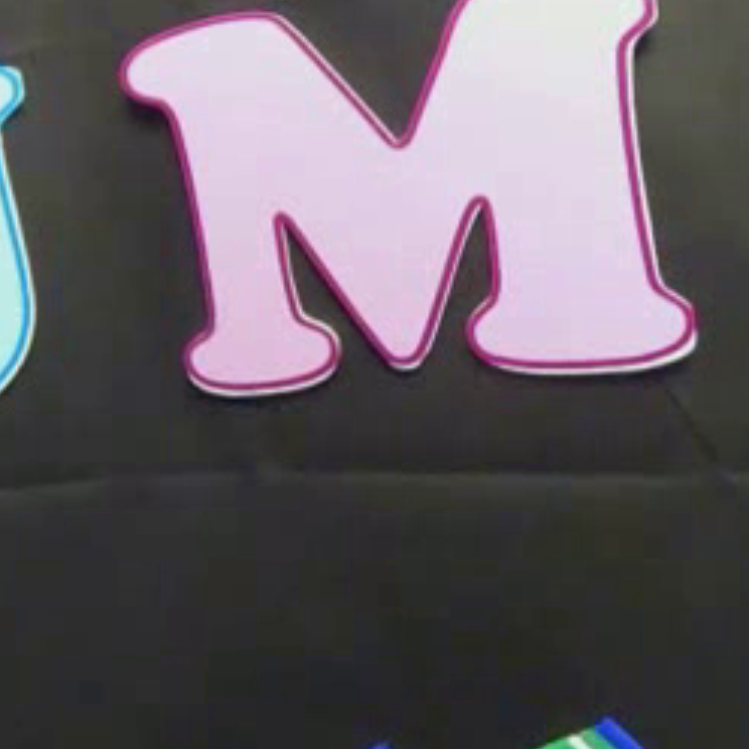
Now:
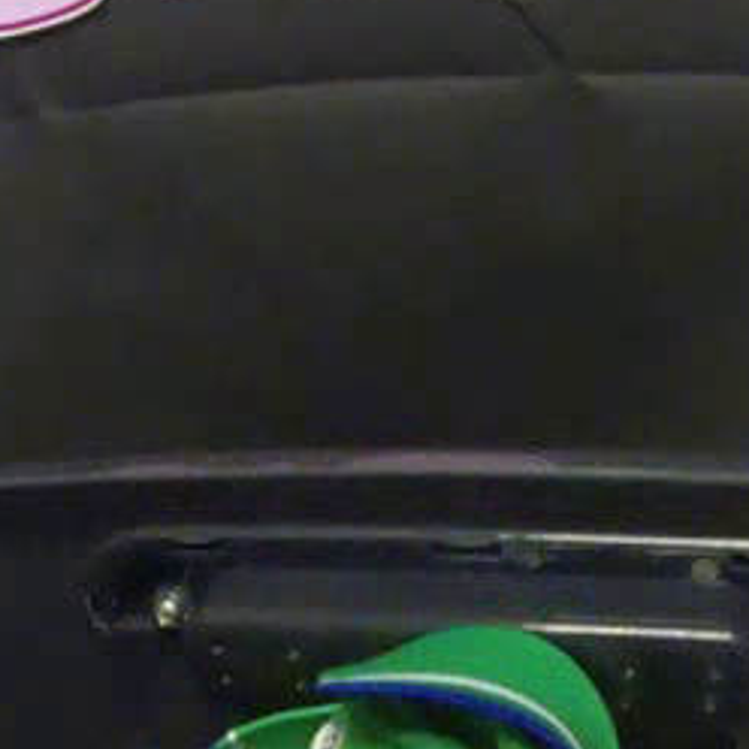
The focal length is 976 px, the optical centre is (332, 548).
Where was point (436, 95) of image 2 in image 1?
[613, 488]
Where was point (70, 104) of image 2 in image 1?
[287, 464]
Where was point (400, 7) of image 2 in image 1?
[587, 404]
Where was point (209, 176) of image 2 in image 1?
[410, 545]
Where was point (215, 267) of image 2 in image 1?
[407, 620]
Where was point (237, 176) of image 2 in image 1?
[435, 547]
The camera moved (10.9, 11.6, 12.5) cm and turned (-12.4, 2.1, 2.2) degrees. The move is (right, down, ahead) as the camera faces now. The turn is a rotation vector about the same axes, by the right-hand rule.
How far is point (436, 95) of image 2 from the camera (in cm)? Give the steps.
Match in image 1: (613, 488)
Lens distortion: too large to triangulate
Depth by eye ≈ 53.4 cm
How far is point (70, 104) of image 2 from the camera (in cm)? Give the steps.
Match in image 1: (287, 464)
Lens distortion: too large to triangulate
Depth by eye ≈ 55.9 cm
